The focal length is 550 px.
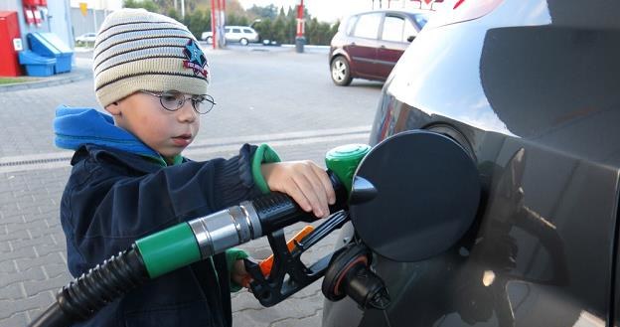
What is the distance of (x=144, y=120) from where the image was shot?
1297 millimetres

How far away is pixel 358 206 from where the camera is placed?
2.79 feet

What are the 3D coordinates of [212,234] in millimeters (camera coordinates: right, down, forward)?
(-141, 102, 791)

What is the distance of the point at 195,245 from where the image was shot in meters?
0.79

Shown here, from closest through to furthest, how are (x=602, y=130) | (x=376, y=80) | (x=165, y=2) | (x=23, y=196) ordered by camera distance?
1. (x=602, y=130)
2. (x=23, y=196)
3. (x=376, y=80)
4. (x=165, y=2)

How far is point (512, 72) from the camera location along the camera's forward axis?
3.30ft

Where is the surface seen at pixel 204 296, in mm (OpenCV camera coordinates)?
(-223, 280, 1152)

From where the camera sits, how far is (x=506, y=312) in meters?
0.92

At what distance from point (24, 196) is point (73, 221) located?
4.06m

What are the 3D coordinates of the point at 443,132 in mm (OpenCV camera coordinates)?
(273, -63, 1119)

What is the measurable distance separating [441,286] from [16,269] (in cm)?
318

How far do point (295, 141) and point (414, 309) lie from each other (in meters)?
5.74

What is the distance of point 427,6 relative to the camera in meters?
16.2

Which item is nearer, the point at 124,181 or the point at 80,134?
the point at 124,181

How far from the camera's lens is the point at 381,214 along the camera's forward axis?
0.87 metres

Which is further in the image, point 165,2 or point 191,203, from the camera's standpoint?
point 165,2

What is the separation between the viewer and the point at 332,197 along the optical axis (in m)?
0.88

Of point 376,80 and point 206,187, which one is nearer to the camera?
point 206,187

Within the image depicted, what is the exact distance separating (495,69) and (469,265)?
38cm

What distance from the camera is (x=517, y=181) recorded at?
0.93 m

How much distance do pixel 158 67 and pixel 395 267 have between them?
714mm

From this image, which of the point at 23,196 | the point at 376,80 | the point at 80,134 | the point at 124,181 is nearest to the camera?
the point at 124,181

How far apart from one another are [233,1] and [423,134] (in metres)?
63.0
